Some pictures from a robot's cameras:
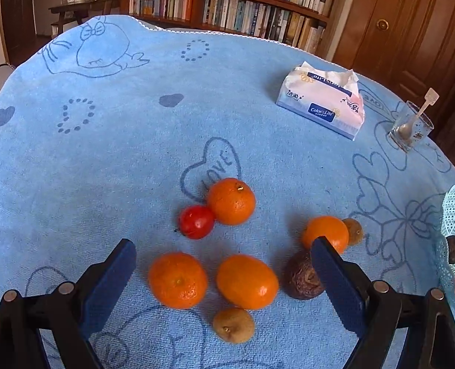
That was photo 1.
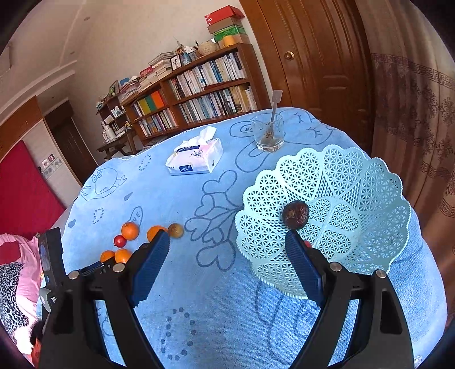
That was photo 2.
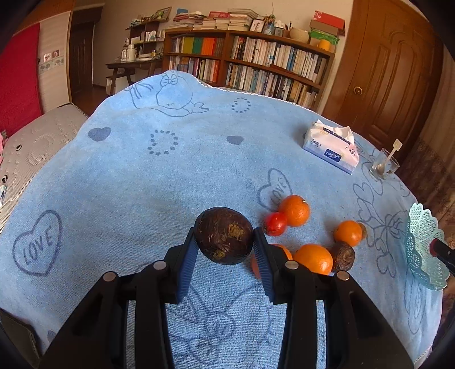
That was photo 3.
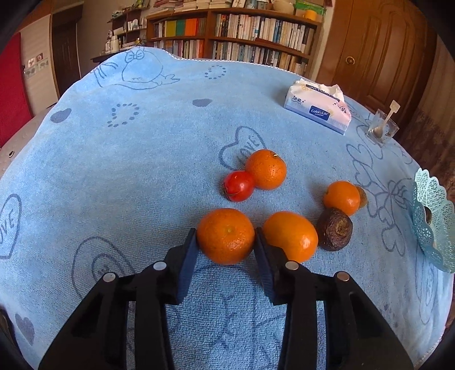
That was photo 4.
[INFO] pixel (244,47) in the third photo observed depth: 1057 millimetres
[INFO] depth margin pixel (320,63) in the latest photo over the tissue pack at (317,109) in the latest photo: 658 millimetres
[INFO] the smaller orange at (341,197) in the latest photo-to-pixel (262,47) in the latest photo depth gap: 786 millimetres
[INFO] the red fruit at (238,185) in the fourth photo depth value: 141 millimetres
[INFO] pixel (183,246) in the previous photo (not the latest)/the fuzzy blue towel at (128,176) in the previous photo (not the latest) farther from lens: the fuzzy blue towel at (128,176) in the previous photo (not the latest)
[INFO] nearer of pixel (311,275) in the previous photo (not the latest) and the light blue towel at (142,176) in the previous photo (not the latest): pixel (311,275) in the previous photo (not the latest)
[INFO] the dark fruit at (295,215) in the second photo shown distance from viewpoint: 208 millimetres
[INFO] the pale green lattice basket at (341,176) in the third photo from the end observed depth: 220 millimetres
